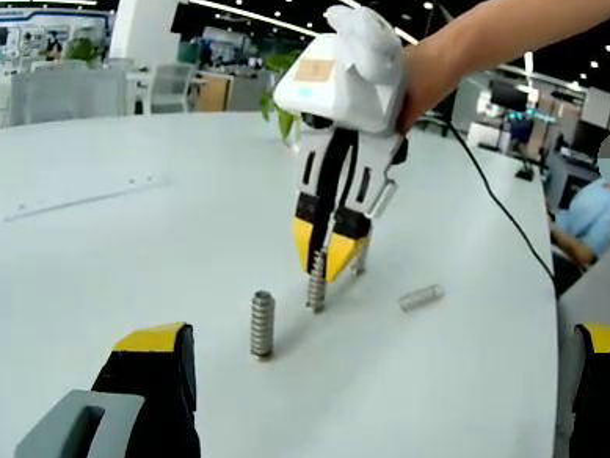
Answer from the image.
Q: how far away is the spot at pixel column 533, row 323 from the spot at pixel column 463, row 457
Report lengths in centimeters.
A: I'd say 20.1 centimetres.
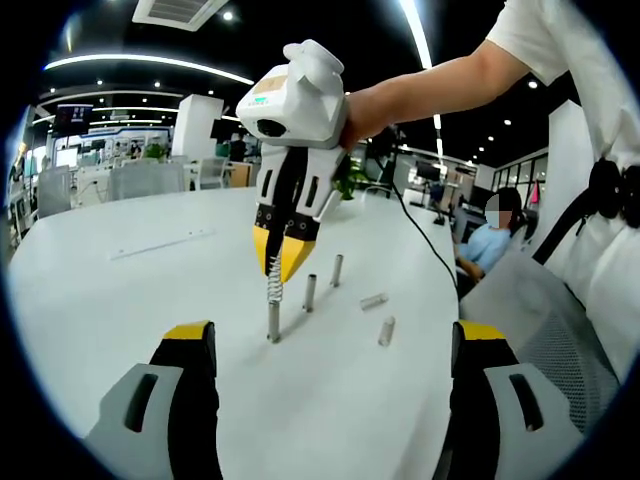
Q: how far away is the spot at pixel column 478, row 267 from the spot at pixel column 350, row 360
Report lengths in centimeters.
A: I'd say 98.7 centimetres.
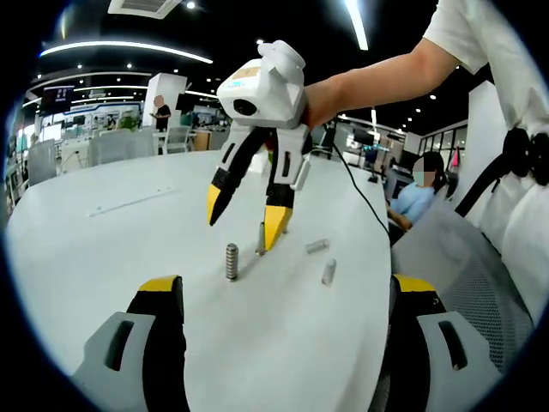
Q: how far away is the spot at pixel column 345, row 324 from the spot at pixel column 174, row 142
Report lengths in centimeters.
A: I'd say 327.4 centimetres.
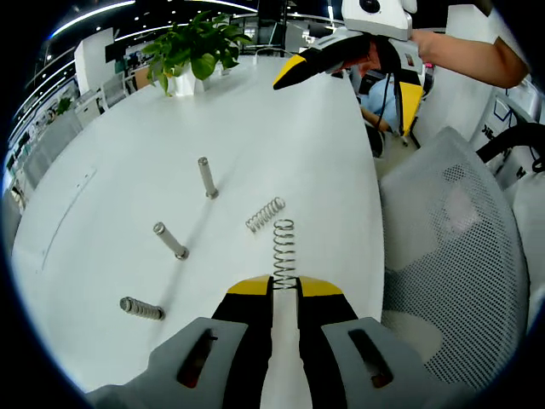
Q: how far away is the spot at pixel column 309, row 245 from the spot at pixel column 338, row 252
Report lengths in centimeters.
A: I'd say 3.5 centimetres.
